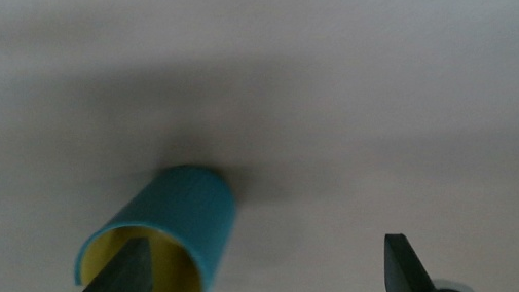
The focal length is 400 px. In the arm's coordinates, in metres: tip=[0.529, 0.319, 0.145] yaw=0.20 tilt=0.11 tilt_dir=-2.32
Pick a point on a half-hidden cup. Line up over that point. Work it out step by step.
Half-hidden cup: pixel (183, 210)
Going straight down, the gripper lands at: (295, 142)
Offset right in the image ≈ -0.064 m
Offset up in the image ≈ -0.023 m
Image right, in the arm's axes = (cos(yaw), sin(yaw)) = (cos(0.20), sin(0.20)) = (0.980, 0.199)
Image up, in the arm's axes = (-sin(yaw), cos(yaw)) = (-0.199, 0.980)
Move = offset right * image right + offset up * image up = -0.064 * (0.980, 0.199) + (-0.023) * (-0.199, 0.980) = (-0.058, -0.035) m
Goal = tip + move = (0.529, 0.319) + (-0.058, -0.035) = (0.471, 0.284) m
Length of the move = sqrt((-0.058)^2 + (-0.035)^2) = 0.068 m
Already lined up (within 0.02 m)? 0.068 >= 0.02, so no
